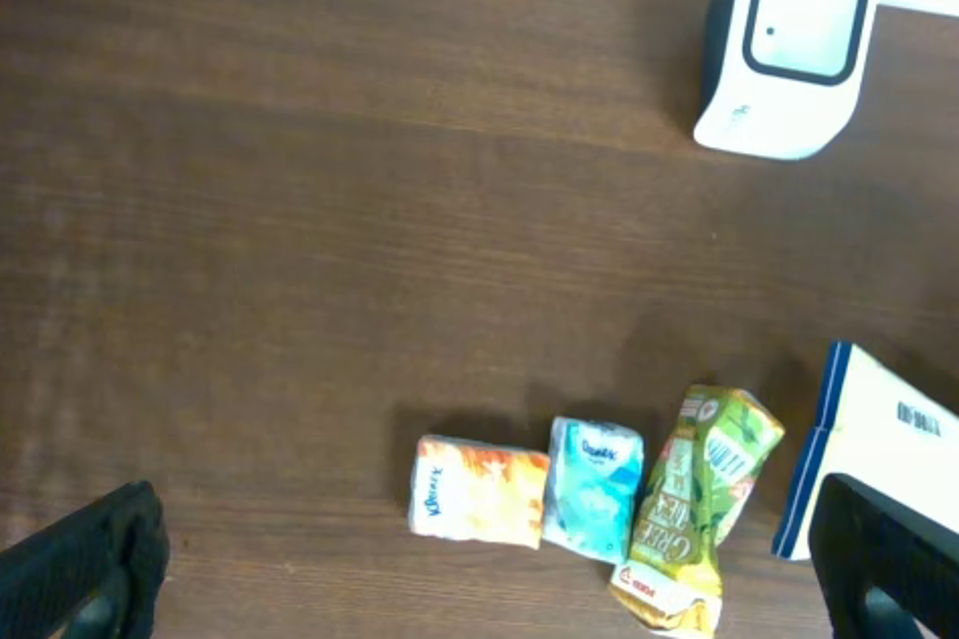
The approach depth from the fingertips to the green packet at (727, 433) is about 215 mm.
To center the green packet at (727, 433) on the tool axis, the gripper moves 127 mm to the right and 160 mm down.
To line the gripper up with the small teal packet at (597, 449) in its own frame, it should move 59 mm to the right and 178 mm down.
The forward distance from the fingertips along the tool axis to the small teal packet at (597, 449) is 224 mm.
